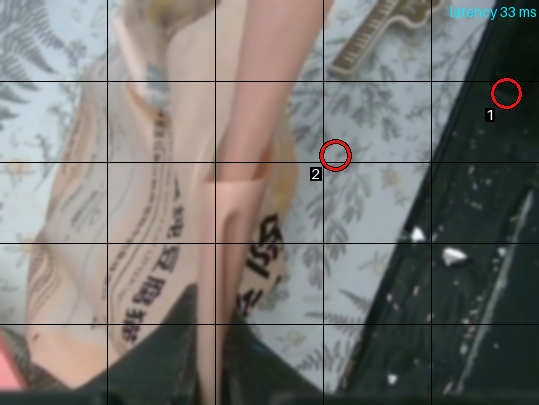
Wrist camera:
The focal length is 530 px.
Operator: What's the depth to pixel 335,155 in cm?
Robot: Roughly 38.3 cm from the viewpoint.
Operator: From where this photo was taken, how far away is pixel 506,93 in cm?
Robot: Around 40.1 cm.
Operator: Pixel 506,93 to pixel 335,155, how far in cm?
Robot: Roughly 13.1 cm.
